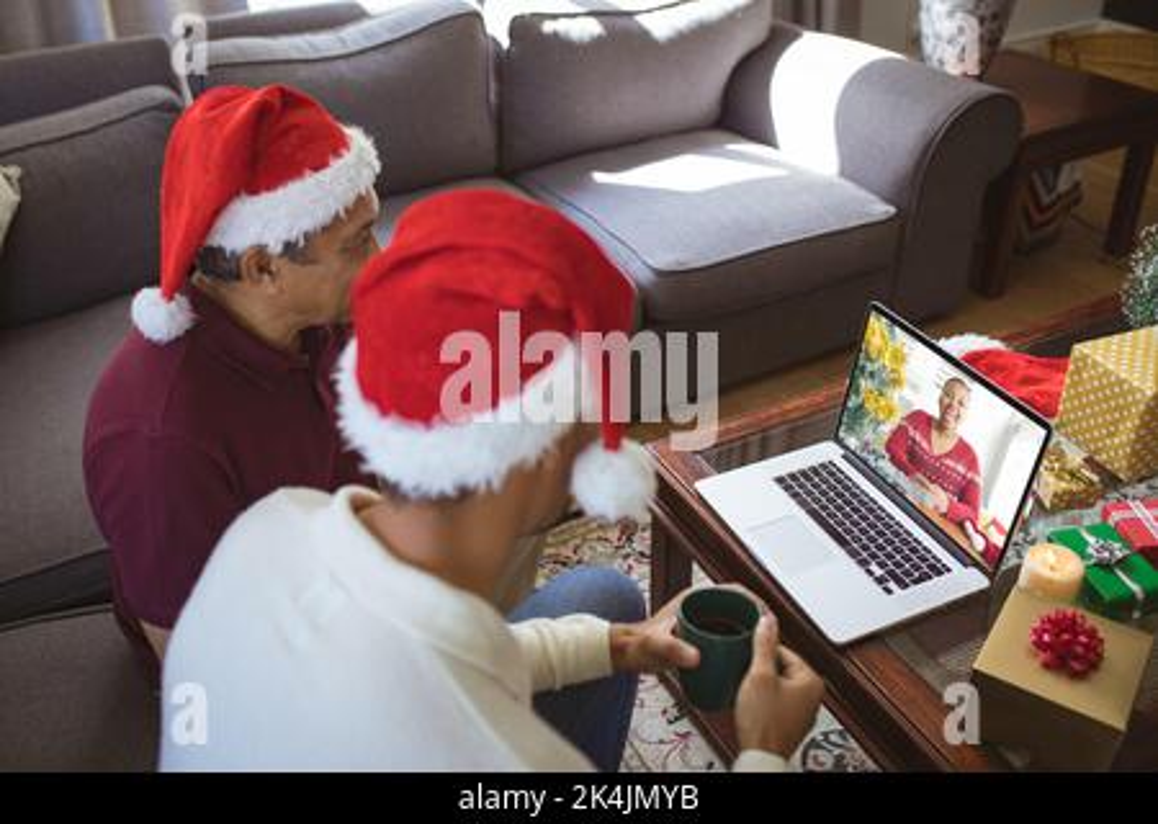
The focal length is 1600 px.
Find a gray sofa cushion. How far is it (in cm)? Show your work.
Position in the image: (721, 222)
Edge pixels: (515, 181), (896, 243)
Size in pixels = √((896 - 515)² + (243 - 181)²) = 386 px
True size ≈ 65.6 cm
Depth = focal length · true size / size in pixels = 1600 · 65.6 / 386 = 271.9 cm
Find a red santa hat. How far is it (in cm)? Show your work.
Position in the image: (523, 346)
Edge pixels: (402, 217), (606, 518)
Size in pixels = √((606 - 402)² + (518 - 217)²) = 364 px
True size ≈ 31.2 cm
Depth = focal length · true size / size in pixels = 1600 · 31.2 / 364 = 137.1 cm
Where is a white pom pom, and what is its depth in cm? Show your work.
Position in the image: (613, 482)
Edge pixels: (572, 477), (654, 485)
Size in pixels = √((654 - 572)² + (485 - 477)²) = 82 px
True size ≈ 7.5 cm
Depth = focal length · true size / size in pixels = 1600 · 7.5 / 82 = 146.3 cm
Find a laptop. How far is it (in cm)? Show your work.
Position in the image: (891, 490)
Edge pixels: (783, 585), (1004, 392)
Size in pixels = √((1004 - 783)² + (585 - 392)²) = 293 px
True size ≈ 34.2 cm
Depth = focal length · true size / size in pixels = 1600 · 34.2 / 293 = 186.8 cm
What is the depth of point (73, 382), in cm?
227.3
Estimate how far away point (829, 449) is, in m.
2.026
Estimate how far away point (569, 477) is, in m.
1.452
